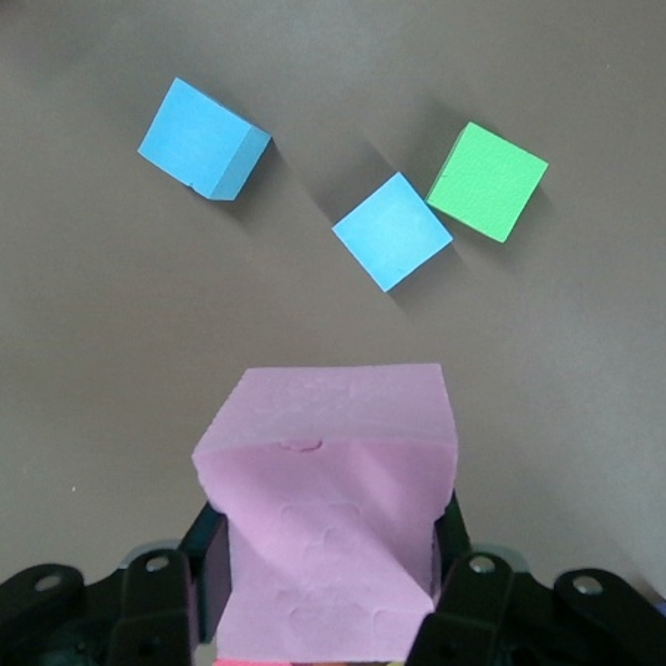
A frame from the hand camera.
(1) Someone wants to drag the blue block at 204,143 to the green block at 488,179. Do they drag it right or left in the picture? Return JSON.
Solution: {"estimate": "right"}
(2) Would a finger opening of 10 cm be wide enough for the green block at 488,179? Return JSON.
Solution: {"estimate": true}
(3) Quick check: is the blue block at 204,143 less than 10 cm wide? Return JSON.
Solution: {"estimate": true}
